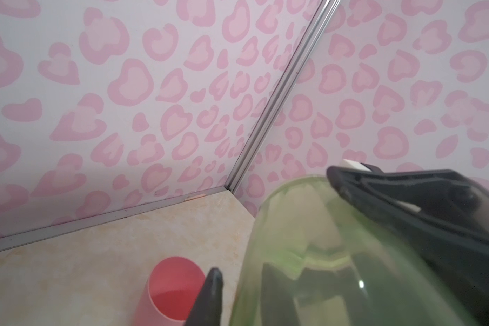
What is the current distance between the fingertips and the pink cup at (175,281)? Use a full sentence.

The pink cup at (175,281) is located 290 mm from the end effector's fingertips.

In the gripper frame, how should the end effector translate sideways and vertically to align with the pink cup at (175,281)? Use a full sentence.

To line the gripper up with the pink cup at (175,281) in its own frame, it should move 89 mm left and 225 mm down.

